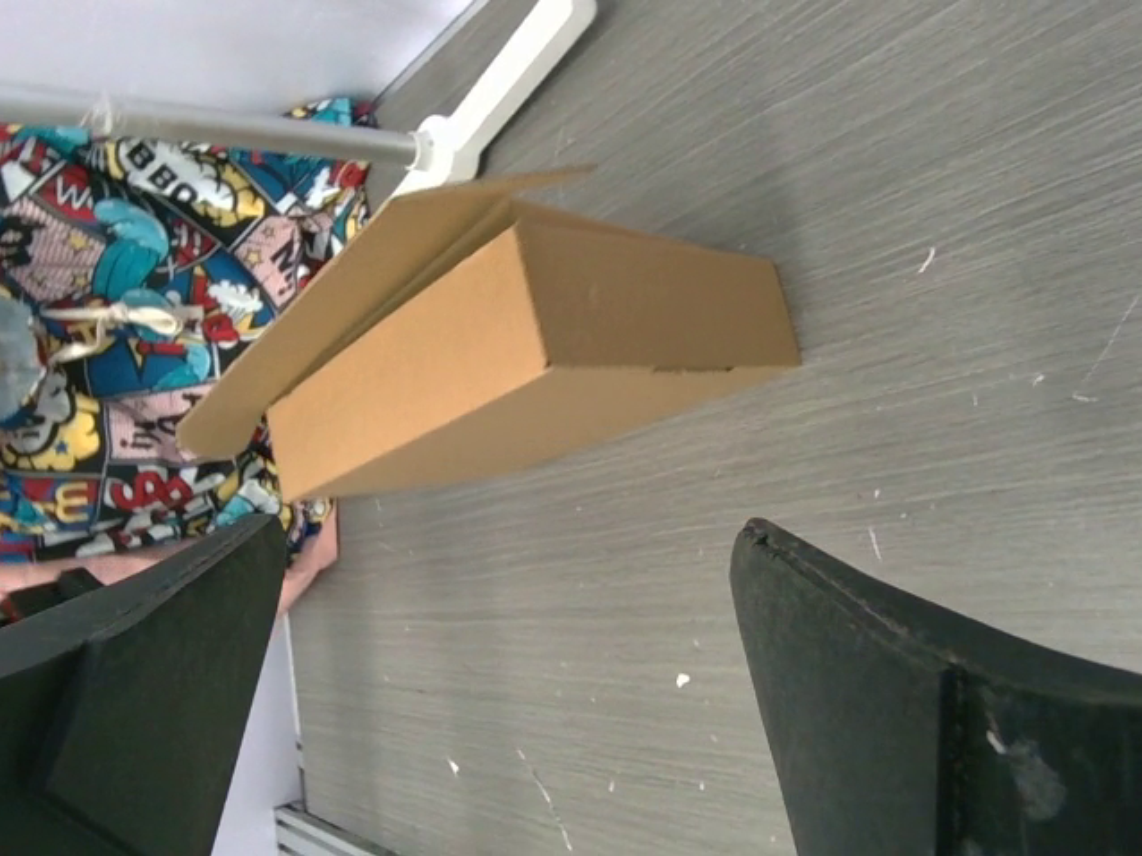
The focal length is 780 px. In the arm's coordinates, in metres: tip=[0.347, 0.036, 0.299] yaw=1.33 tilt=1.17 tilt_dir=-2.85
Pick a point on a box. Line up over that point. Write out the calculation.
Box: pixel (507, 330)
Going straight down, the gripper lands at: (1006, 499)
Gap right in the picture ≈ -0.118 m
Gap up in the picture ≈ 0.068 m
Picture right, in the arm's axes = (cos(yaw), sin(yaw)) = (cos(1.33), sin(1.33)) = (0.238, 0.971)
Picture up, in the arm's axes = (-sin(yaw), cos(yaw)) = (-0.971, 0.238)
Move = gap right × picture right + gap up × picture up = -0.118 × (0.238, 0.971) + 0.068 × (-0.971, 0.238) = (-0.094, -0.098) m
Target = tip + move = (0.347, 0.036) + (-0.094, -0.098) = (0.253, -0.062) m
Distance to move = √((-0.094)² + (-0.098)²) = 0.136 m
Already lined up (within 0.02 m)? 0.136 ≥ 0.02, so no
